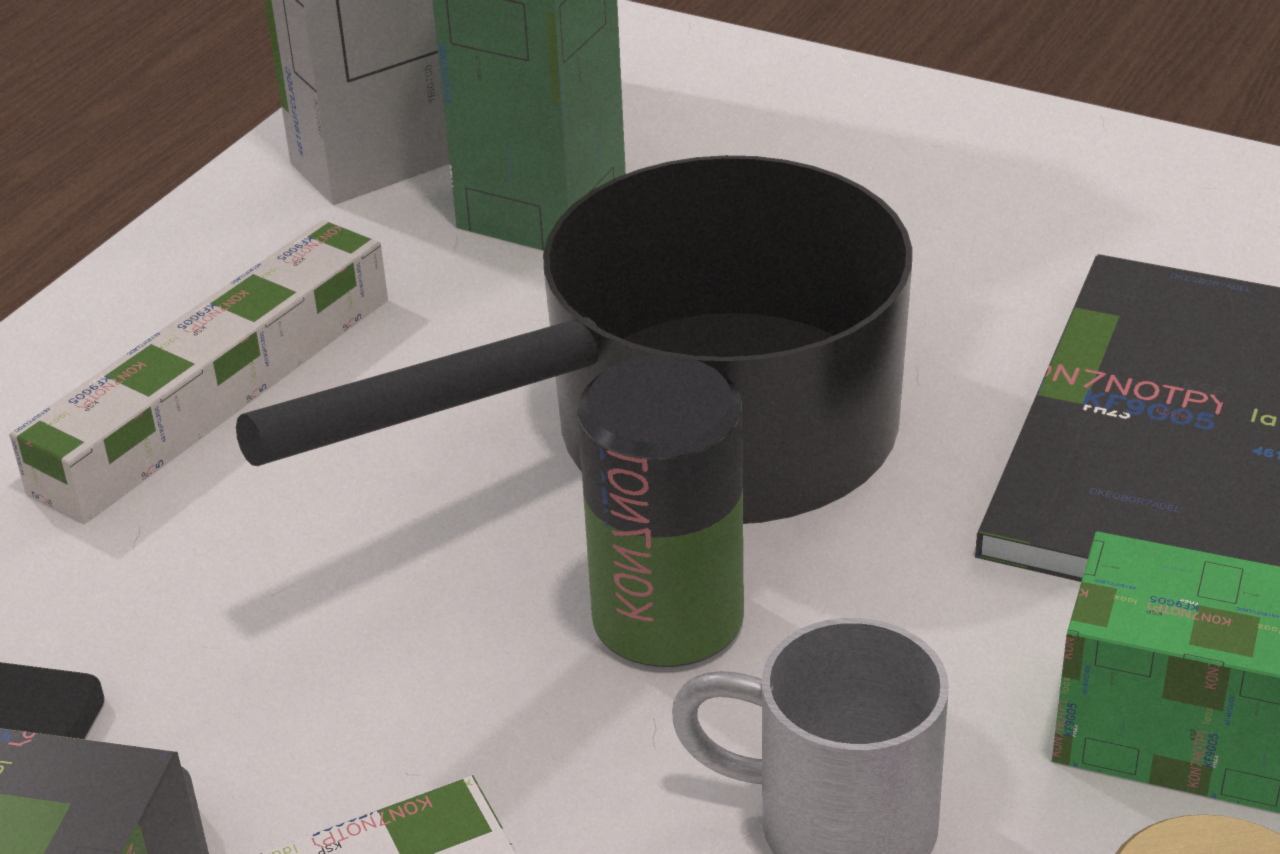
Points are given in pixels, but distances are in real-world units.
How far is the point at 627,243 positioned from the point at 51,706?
36.0 cm

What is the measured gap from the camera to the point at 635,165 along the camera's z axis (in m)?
1.241

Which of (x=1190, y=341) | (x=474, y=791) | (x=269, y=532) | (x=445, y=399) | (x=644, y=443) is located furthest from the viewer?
(x=1190, y=341)

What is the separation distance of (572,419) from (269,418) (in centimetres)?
18.7

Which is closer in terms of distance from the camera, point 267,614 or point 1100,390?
point 267,614

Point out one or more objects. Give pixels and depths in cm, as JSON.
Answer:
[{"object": "box", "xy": [198, 370], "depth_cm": 103.8}, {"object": "can", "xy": [663, 508], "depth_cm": 86.0}]

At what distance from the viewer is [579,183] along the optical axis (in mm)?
1152

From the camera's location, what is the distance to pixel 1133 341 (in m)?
1.064

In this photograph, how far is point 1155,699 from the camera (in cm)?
82.9

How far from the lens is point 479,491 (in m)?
1.016

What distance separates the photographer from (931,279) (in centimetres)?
114.0

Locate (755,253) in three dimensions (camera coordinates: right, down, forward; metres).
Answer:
(0.058, -0.087, 1.092)

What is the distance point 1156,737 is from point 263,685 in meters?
0.369

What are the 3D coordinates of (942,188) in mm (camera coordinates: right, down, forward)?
(169, -133, 1209)

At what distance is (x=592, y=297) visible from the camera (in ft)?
3.506

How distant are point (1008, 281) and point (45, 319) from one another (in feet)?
1.663

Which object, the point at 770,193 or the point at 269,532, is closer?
the point at 269,532

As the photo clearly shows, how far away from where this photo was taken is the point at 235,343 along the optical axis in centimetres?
105.4
